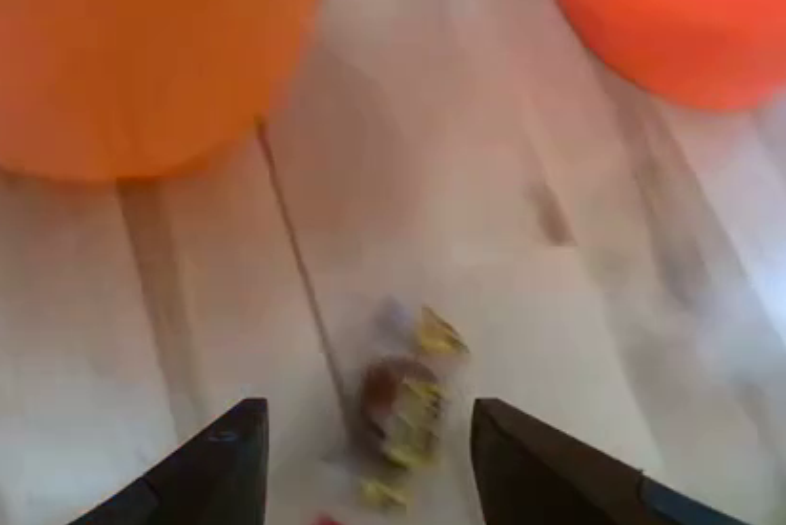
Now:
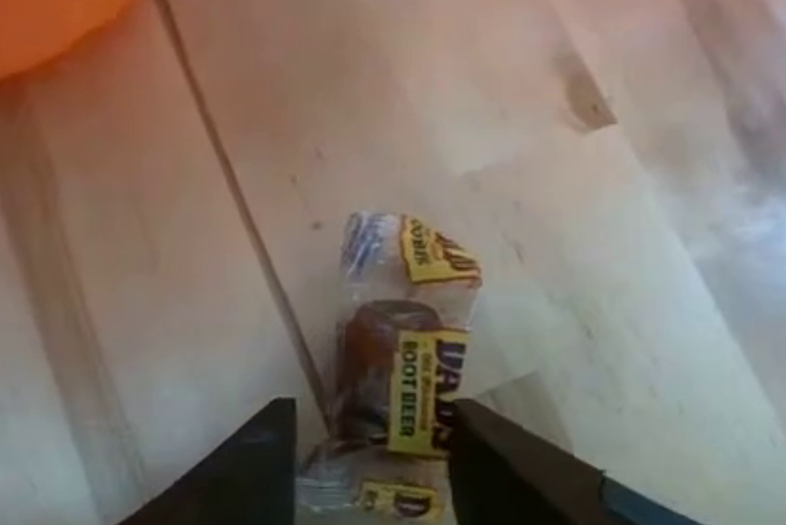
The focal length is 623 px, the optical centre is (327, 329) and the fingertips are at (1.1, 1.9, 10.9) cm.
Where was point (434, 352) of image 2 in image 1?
[426, 396]
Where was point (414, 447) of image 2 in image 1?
[406, 460]
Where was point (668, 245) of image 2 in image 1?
[602, 338]
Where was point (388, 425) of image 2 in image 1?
[390, 443]
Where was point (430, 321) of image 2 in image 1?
[427, 375]
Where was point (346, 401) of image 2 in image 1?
[368, 424]
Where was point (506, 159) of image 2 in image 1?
[491, 260]
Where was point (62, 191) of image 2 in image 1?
[180, 260]
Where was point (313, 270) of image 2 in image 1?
[351, 326]
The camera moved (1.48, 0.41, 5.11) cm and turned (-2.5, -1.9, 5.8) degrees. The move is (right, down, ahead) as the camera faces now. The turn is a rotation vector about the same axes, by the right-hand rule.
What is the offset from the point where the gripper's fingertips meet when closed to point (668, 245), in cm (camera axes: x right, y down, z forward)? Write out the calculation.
Same point in image 1: (602, 338)
Lens distortion: small
With the camera's turn undone = (602, 338) rotated by (2.5, 1.9, -5.8) degrees = (626, 281)
Shift in x = 626 - 668 = -42 px
Pixels from centre = 626 - 327 = 299 px
Depth = (focal length × move right - pixels from centre × move ahead) / shift = (623 × 1.48 - 299 × 5.11) / (-42) = (922.04 - 1527.89) / (-42) = -605.85 / (-42) = 14.4 cm
Right of the camera = (x - centre x) × depth / focal length = (668 - 327) × 14.4 / 623 = 7.9 cm
Down from the camera = (y - centre y) × depth / focal length = (245 - 329) × 14.4 / 623 = -1.9 cm
Offset = (right, down, depth) - fingertips = (7.9, -1.9, 14.4) - (1.1, 1.9, 10.9) = (6.8, -3.8, 3.5) cm
Between the fingers? no
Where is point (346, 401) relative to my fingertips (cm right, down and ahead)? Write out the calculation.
Same point in image 1: (368, 424)
Lens distortion: small
With the camera's turn undone = (368, 424) rotated by (2.5, 1.9, -5.8) degrees = (396, 391)
Shift in x = 396 - 346 = 50 px
Pixels from centre = 396 - 327 = 69 px
Depth = (focal length × move right - pixels from centre × move ahead) / shift = (623 × 1.48 - 69 × 5.11) / 50 = (922.04 - 352.59) / 50 = 569.45 / 50 = 11.4 cm
Right of the camera = (x - centre x) × depth / focal length = (346 - 327) × 11.4 / 623 = 0.3 cm
Down from the camera = (y - centre y) × depth / focal length = (401 - 329) × 11.4 / 623 = 1.3 cm
Offset = (right, down, depth) - fingertips = (0.3, 1.3, 11.4) - (1.1, 1.9, 10.9) = (-0.8, -0.6, 0.5) cm
Between the fingers? maybe
